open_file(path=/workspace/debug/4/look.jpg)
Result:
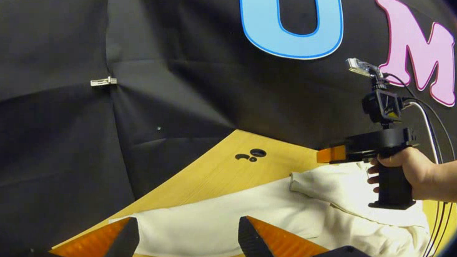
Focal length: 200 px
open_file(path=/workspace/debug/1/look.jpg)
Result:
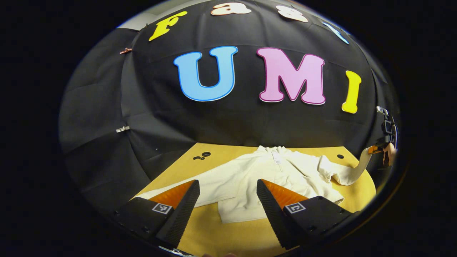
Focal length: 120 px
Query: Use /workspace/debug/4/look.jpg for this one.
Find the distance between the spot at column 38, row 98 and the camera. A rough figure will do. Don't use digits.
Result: Forty centimetres
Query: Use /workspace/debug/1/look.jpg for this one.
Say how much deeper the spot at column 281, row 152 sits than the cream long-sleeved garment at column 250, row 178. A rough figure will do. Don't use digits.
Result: Sixteen centimetres
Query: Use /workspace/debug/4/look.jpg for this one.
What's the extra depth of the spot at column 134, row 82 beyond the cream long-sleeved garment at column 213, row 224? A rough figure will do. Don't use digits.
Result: Thirty-two centimetres
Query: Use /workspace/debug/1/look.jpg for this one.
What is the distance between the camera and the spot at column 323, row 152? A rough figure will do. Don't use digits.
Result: Fifty centimetres
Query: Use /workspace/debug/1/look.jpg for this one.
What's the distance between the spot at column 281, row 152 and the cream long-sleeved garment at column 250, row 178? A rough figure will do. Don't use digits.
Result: Twenty-seven centimetres
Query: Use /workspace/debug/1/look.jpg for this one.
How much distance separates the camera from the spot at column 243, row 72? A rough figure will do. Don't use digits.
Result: Forty-five centimetres
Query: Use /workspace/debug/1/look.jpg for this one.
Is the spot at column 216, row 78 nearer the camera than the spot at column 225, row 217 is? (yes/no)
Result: No
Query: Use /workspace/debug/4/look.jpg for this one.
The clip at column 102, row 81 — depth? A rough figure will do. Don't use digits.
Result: Fifty-nine centimetres
